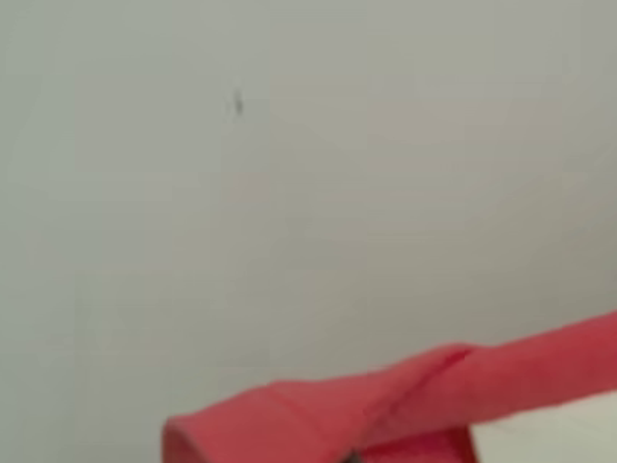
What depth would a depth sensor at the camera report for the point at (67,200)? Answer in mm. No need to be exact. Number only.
333
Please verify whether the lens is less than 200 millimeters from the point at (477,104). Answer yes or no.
no
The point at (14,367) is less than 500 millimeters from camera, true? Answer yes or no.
yes
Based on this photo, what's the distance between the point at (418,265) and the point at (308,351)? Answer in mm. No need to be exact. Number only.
73
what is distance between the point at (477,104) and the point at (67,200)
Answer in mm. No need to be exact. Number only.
193
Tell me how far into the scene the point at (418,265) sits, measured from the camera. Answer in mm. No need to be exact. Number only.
393
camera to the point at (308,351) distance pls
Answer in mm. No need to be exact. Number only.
398
